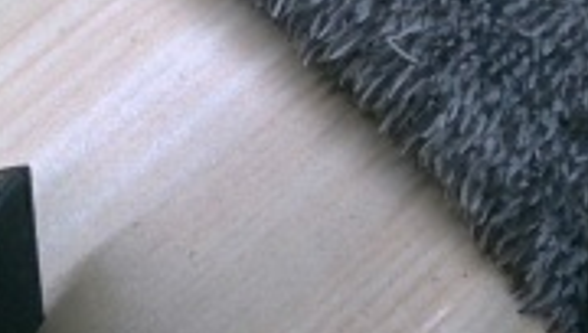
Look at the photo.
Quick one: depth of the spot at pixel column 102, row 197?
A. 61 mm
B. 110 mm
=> B. 110 mm
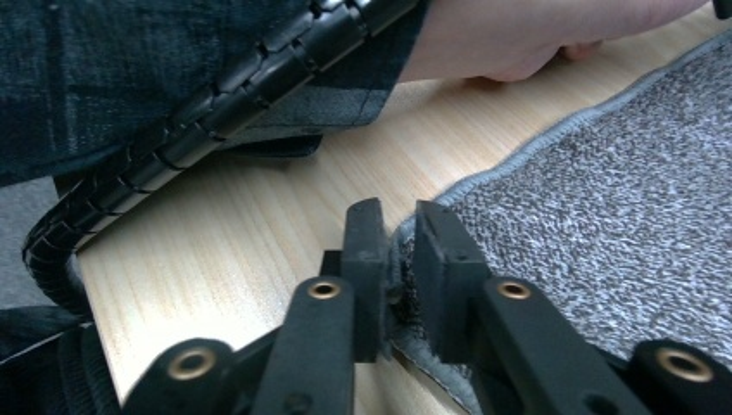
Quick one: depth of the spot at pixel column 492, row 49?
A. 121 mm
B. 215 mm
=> A. 121 mm
